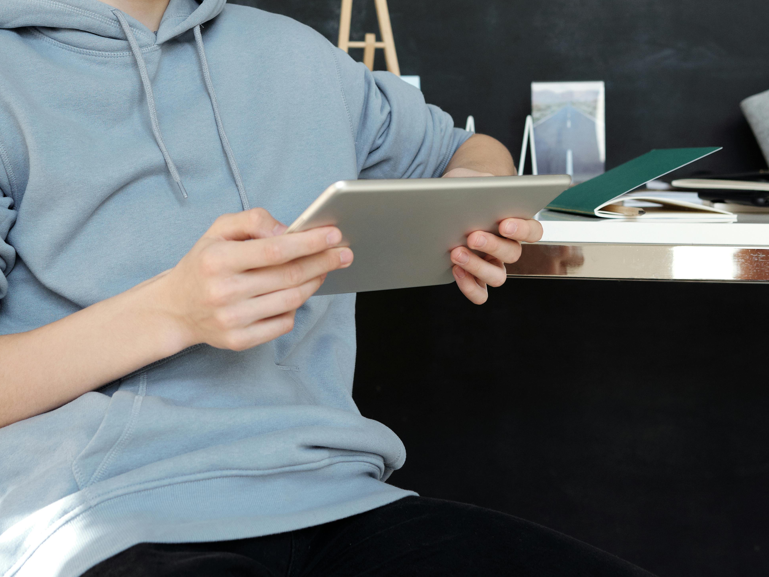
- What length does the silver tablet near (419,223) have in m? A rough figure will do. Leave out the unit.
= 0.2
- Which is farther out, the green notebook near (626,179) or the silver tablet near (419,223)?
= green notebook
